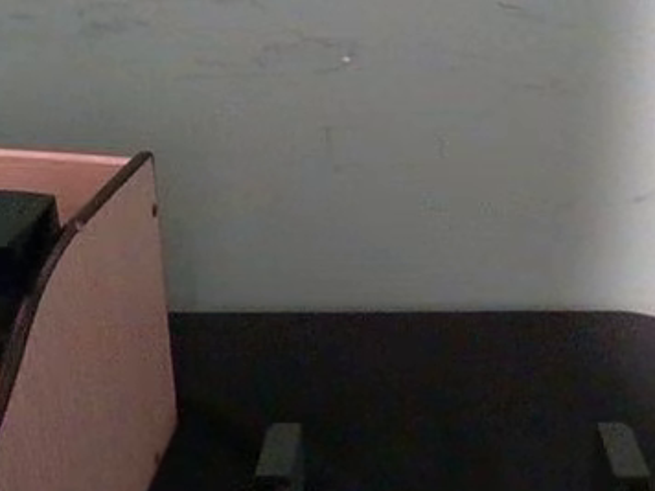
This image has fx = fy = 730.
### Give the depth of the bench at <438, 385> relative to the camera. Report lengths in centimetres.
38.0 centimetres.

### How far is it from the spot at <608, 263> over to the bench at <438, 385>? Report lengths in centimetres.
That's roughly 14.5 centimetres.

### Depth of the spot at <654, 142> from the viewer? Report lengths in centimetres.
Maybe 40.0 centimetres.

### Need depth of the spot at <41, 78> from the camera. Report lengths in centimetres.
It's 38.5 centimetres away.

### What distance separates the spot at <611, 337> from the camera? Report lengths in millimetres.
Estimated at 421 millimetres.

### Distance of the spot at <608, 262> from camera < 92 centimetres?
Yes

